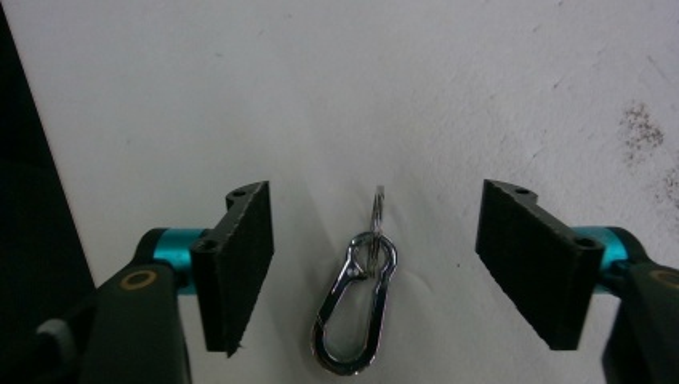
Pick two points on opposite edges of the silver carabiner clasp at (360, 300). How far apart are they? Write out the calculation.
Real size ≈ 2.0 cm
Endpoints: (329, 294), (385, 306)
Size in pixels = √((385 − 329)² + (306 − 294)²) = 57 px
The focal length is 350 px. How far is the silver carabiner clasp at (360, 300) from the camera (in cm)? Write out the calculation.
Depth = focal length × real size ÷ size in pixels = 350 × 2.0 ÷ 57 = 12.3 cm
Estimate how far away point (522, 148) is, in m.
0.14
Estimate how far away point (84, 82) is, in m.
0.15
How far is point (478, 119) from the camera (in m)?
0.14
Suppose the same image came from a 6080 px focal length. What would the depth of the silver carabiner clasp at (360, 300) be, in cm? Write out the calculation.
Depth = focal length × real size ÷ size in pixels = 6080 × 2.0 ÷ 57 = 213.3 cm
